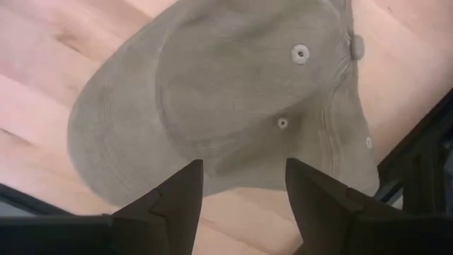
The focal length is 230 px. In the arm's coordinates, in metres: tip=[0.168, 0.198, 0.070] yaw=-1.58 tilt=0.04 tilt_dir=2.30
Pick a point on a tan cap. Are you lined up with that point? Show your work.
Tan cap: at (226, 99)
Spot straight below the gripper: (243, 140)
Gap right in the image ~ -0.010 m
Gap up in the image ~ 0.024 m
Image right, in the arm's axes = (cos(yaw), sin(yaw)) = (cos(-1.58), sin(-1.58)) = (-0.009, -1.000)
Image up, in the arm's axes = (-sin(yaw), cos(yaw)) = (1.000, -0.009)
Move = gap right * image right + gap up * image up = -0.010 * (-0.009, -1.000) + 0.024 * (1.000, -0.009) = (0.024, 0.010) m
New position = tip + move = (0.168, 0.198) + (0.024, 0.010) = (0.192, 0.208) m
Length of the move = sqrt(0.024**2 + 0.010**2) = 0.026 m
Lined up (within 0.02 m)? 0.026 >= 0.02, so no
